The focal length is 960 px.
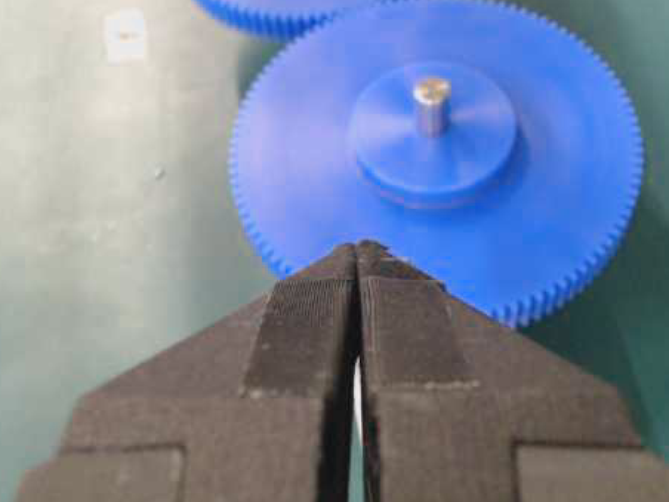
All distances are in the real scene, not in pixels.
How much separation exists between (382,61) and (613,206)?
106 mm

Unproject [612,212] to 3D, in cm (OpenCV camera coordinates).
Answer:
(9.5, -1.3, 32.7)

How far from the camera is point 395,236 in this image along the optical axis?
33.5 cm

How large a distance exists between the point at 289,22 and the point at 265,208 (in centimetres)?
9.4

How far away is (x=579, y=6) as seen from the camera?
0.451 metres

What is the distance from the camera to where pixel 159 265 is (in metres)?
0.398

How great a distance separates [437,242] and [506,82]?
75 mm

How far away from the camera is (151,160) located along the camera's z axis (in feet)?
1.403

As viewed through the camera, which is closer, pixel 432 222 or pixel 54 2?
pixel 432 222

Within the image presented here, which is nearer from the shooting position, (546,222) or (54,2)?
(546,222)

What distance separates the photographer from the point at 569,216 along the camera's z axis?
0.330 meters

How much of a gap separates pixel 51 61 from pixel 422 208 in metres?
0.223

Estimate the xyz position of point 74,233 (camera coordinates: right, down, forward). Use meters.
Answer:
(-0.110, -0.008, 0.411)

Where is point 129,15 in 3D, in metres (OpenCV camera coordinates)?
(-0.100, -0.115, 0.475)

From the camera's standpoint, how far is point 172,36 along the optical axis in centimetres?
46.6

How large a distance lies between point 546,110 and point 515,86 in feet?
0.053

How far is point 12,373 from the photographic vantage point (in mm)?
379

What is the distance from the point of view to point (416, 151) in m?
0.339

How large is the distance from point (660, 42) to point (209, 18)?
21.4cm

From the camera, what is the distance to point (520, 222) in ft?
1.088

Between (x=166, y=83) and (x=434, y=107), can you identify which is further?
(x=166, y=83)
